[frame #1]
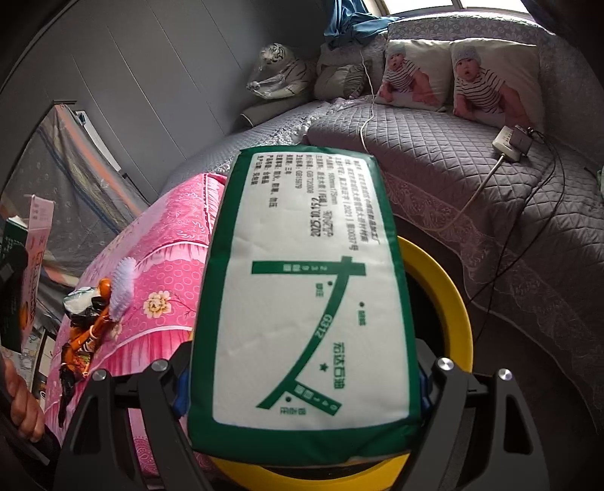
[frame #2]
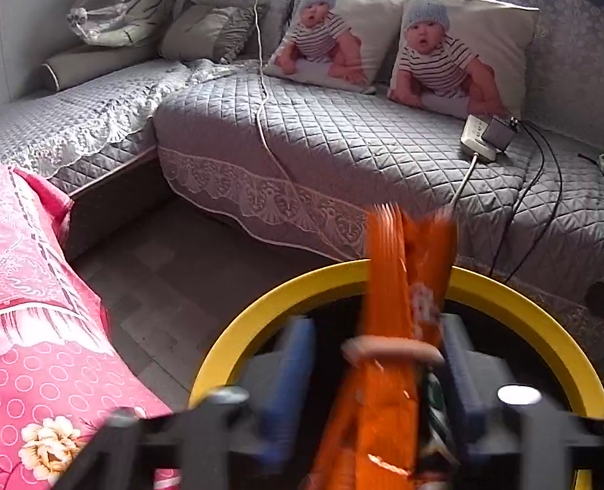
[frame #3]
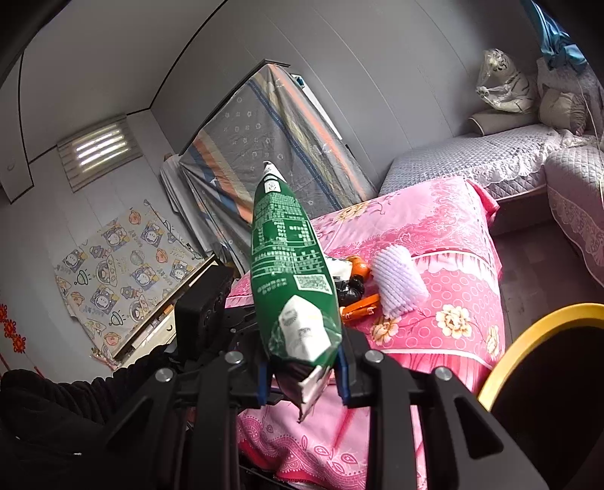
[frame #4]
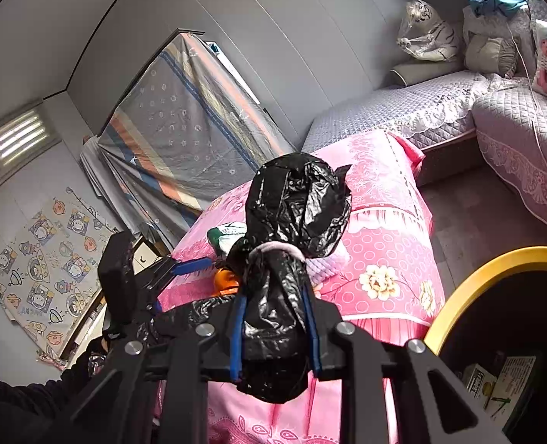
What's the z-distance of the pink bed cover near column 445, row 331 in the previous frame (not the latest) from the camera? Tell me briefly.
22.0cm, roughly.
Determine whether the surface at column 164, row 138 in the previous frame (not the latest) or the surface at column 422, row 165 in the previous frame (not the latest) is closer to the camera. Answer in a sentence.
Pretty sure it's the surface at column 422, row 165 in the previous frame (not the latest).
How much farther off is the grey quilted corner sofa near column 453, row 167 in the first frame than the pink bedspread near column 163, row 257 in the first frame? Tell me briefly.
6.9cm farther.
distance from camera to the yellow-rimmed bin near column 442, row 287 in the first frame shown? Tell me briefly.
Approximately 16.5cm.
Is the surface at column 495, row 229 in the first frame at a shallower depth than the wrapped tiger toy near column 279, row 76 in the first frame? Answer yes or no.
yes
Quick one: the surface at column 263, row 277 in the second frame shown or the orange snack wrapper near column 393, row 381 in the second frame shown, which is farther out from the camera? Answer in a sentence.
The farther one is the surface at column 263, row 277 in the second frame shown.
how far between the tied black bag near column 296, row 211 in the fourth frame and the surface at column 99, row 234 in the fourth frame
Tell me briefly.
Around 287.0cm.
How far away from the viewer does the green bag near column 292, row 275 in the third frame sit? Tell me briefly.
I'd say 9.3cm.
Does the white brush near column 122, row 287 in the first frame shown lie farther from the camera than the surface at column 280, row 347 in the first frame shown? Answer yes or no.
yes
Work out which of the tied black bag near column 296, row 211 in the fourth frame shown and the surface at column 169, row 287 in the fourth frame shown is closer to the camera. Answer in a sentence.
The tied black bag near column 296, row 211 in the fourth frame shown is closer.
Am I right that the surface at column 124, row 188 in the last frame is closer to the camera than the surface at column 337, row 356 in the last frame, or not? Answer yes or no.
no
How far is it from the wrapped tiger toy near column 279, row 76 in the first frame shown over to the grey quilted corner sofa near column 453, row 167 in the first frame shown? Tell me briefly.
Close to 162.1cm.
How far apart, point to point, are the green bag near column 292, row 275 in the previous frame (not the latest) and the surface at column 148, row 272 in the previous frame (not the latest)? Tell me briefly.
Estimated: 272.0cm.
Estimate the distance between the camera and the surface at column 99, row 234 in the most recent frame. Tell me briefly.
It's about 217.5cm away.
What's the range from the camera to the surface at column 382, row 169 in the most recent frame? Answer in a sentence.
The camera is 42.8cm from the surface at column 382, row 169 in the most recent frame.
